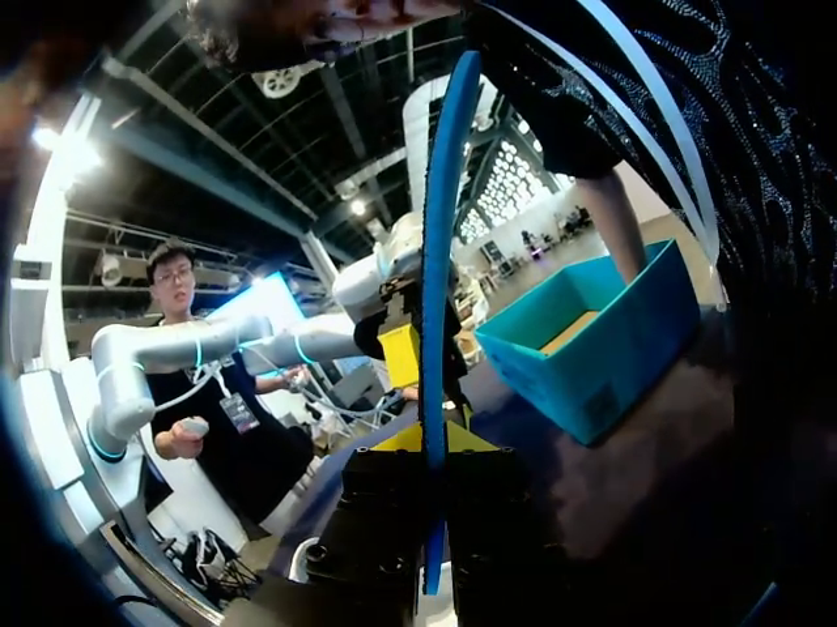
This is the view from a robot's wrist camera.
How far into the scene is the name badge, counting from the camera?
About 66.1 centimeters.
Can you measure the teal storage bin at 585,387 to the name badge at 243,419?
I get 89.0 centimeters.
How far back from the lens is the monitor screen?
Close to 171.1 centimeters.
